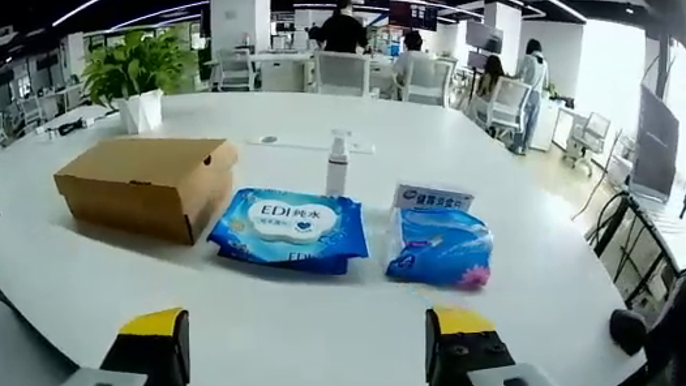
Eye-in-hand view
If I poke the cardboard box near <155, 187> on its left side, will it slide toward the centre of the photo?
yes
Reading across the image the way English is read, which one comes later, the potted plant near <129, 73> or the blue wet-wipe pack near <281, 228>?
the blue wet-wipe pack
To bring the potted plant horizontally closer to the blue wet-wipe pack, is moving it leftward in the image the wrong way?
yes
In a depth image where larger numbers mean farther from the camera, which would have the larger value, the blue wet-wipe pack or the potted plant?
the potted plant
